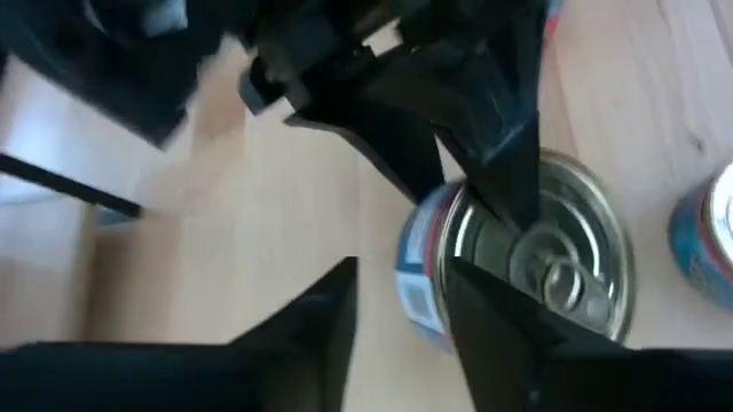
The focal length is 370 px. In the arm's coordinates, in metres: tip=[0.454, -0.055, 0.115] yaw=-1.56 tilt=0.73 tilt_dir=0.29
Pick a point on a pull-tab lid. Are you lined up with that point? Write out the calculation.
Pull-tab lid: pixel (591, 240)
Where the gripper would land if lowered straight down: (414, 285)
Error right in the picture ~ 0.065 m
Error up in the picture ~ 0.016 m
Picture right, in the arm's axes = (cos(yaw), sin(yaw)) = (cos(-1.56), sin(-1.56)) = (0.011, -1.000)
Picture up, in the arm's axes = (-sin(yaw), cos(yaw)) = (1.000, 0.011)
Move = error right * picture right + error up * picture up = 0.065 * (0.011, -1.000) + 0.016 * (1.000, 0.011) = (0.017, -0.065) m
New position = tip + move = (0.454, -0.055) + (0.017, -0.065) = (0.471, -0.120) m
Distance to move = sqrt(0.017**2 + (-0.065)**2) = 0.067 m
Lined up (within 0.02 m)? 0.067 >= 0.02, so no
